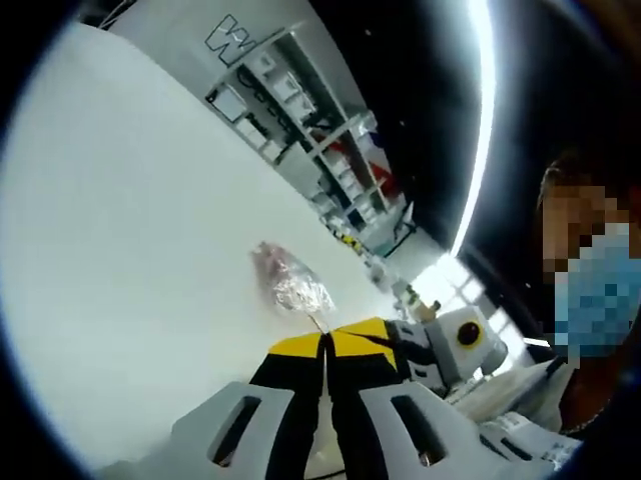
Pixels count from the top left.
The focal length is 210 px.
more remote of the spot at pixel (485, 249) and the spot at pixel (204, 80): The spot at pixel (485, 249).
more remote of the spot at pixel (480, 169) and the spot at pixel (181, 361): The spot at pixel (480, 169).
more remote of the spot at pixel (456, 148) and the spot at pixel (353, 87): The spot at pixel (353, 87).
